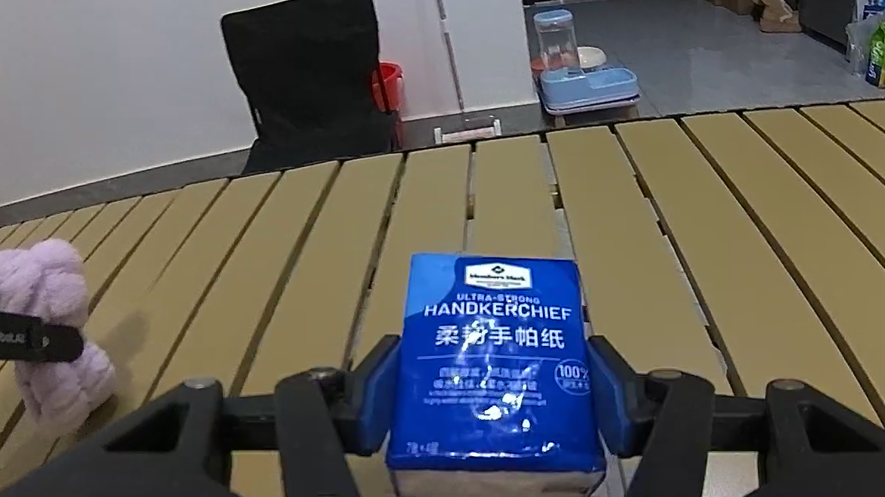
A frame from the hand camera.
Scanning the image like a line of Arabic text, which would you come to first, the pink fluffy scrunchie or the blue tissue pack?
the blue tissue pack
After a left-right flip of the image, is the pink fluffy scrunchie to the left or right of the blue tissue pack?
right
For an observer way out past the blue tissue pack and the pink fluffy scrunchie, facing the camera, which would be the background object, the pink fluffy scrunchie or the blue tissue pack?
the blue tissue pack
Suppose a radar at the camera lens pinged once. Would the echo off the blue tissue pack arrive before the echo off the pink fluffy scrunchie?
yes
